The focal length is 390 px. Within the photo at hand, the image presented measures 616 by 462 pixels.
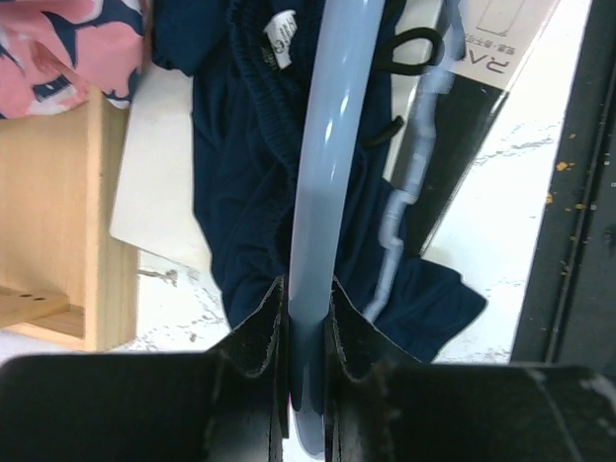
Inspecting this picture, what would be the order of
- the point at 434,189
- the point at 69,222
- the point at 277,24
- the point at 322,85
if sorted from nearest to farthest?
the point at 322,85 → the point at 277,24 → the point at 434,189 → the point at 69,222

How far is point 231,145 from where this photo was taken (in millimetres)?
285

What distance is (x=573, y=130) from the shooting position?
0.874ft

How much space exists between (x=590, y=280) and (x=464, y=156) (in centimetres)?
12.4

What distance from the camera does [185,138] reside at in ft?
1.06

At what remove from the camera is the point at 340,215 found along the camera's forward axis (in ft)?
0.28

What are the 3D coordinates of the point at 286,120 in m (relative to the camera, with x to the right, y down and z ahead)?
(-0.013, -0.067, 0.234)

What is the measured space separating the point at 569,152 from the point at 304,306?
0.26m

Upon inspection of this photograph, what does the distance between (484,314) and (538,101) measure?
15.9 cm

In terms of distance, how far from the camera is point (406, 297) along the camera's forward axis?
0.26m

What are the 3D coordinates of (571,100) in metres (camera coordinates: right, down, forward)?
(0.183, -0.091, 0.265)

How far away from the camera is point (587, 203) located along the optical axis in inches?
10.53

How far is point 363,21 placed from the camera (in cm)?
7.0

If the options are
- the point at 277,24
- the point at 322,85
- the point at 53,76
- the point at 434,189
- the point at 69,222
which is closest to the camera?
the point at 322,85

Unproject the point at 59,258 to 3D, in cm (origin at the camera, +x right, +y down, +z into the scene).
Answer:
(-28.0, 3.1, 43.7)

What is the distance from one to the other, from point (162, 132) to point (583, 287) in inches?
13.70

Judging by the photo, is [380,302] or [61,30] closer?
[380,302]

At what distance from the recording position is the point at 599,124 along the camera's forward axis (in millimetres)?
261

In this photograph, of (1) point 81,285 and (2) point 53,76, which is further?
(1) point 81,285

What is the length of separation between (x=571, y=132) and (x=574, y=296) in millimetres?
116

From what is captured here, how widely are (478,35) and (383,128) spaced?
9.2 cm

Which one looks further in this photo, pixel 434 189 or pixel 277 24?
pixel 434 189

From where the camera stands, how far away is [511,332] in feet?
0.94
